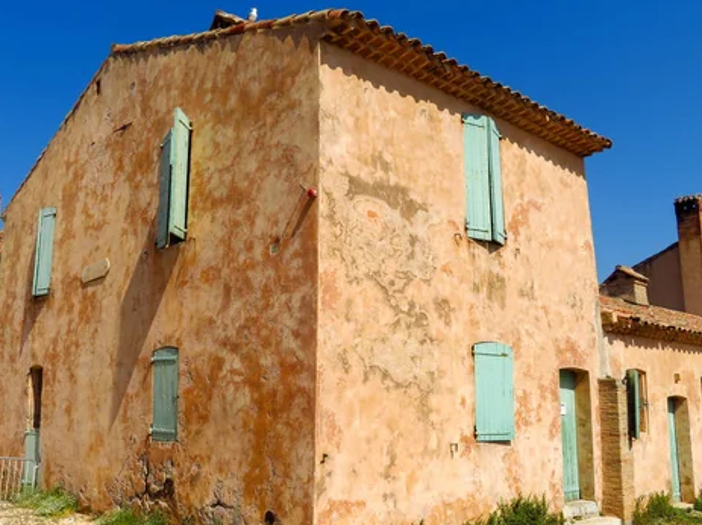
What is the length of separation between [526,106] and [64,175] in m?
8.43

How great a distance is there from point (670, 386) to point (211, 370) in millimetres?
9163

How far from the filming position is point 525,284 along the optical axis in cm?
953

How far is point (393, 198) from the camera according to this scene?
7970 mm

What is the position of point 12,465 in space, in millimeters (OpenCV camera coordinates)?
(-6252, 3739, 11511)

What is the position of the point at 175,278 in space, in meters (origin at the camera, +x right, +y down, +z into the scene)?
(-2.41, 0.22, 8.72)

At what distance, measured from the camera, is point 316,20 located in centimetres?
763

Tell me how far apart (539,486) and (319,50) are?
6537mm

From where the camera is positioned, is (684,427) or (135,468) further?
(684,427)

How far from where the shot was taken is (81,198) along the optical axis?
11.4m

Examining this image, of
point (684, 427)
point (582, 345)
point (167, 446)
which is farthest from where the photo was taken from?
point (684, 427)

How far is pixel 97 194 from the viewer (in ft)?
35.7

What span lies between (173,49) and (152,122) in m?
1.13

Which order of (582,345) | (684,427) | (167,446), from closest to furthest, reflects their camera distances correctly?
(167,446) < (582,345) < (684,427)

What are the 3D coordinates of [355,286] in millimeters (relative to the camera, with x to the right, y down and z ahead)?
(50, 270, 7329)

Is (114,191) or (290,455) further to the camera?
(114,191)

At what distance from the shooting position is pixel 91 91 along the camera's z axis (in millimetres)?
11689

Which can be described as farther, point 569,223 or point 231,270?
point 569,223

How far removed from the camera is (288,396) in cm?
697

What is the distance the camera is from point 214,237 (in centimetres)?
826

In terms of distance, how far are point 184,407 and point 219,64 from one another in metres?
4.64

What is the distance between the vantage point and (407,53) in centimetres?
812

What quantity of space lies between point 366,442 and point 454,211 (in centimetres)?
335
